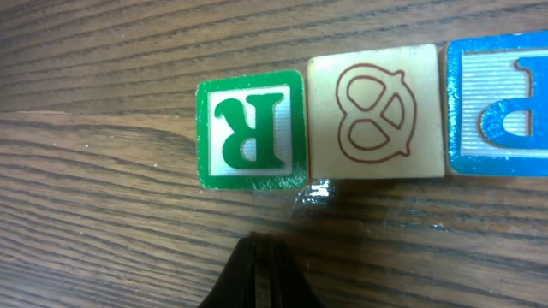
Give me the direct distance from the patterned block at pixel (250, 106) to the cream lettered block at pixel (375, 133). (Unit: metres) -> about 0.032 m
What's the cream lettered block at pixel (375, 133)'s width, in metres? -> about 0.029 m
What's the z-distance of the patterned block at pixel (250, 106) from the camera, in metres? -> about 0.073 m
